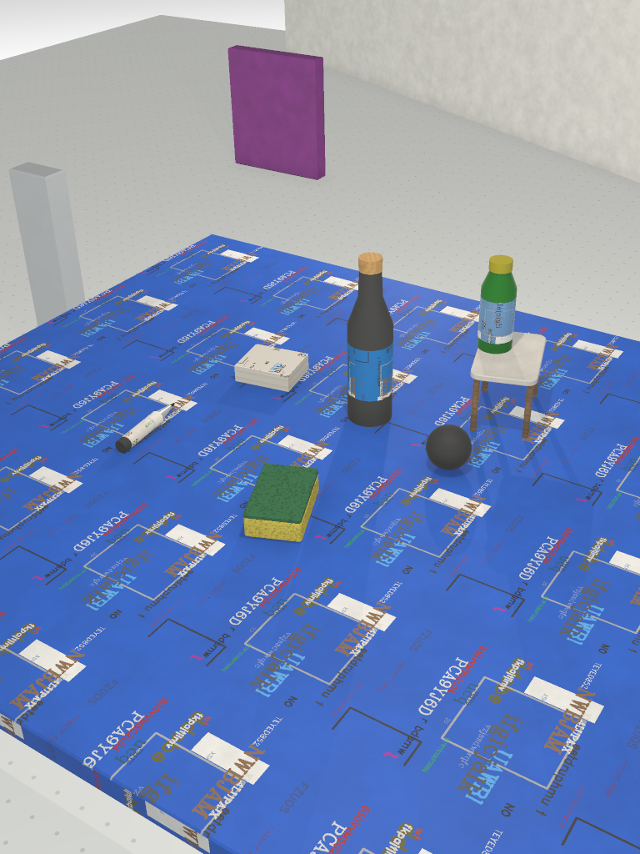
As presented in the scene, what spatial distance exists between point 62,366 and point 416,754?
2.831 ft

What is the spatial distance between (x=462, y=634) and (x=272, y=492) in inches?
11.31

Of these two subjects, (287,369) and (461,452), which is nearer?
(461,452)

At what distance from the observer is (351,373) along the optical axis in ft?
4.469

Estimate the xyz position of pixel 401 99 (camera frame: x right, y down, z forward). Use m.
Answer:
(0.409, -1.645, 5.241)

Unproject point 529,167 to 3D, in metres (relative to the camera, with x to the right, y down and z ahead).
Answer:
(0.875, -1.084, 4.349)

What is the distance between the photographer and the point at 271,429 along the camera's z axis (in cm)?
139.0

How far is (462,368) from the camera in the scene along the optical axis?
4.983ft

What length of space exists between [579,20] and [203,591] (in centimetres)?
372.7

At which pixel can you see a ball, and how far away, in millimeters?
(448,447), 1268 millimeters

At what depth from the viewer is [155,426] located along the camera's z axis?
139.0cm

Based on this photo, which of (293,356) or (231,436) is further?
(293,356)

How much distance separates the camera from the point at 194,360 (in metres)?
1.555

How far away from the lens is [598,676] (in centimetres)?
100.8

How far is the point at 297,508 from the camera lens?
119.0 centimetres

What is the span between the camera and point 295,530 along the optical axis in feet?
3.872

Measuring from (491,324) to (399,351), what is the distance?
243mm

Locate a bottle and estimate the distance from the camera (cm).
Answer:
(497,307), 133.0 cm

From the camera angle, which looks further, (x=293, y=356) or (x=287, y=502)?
(x=293, y=356)
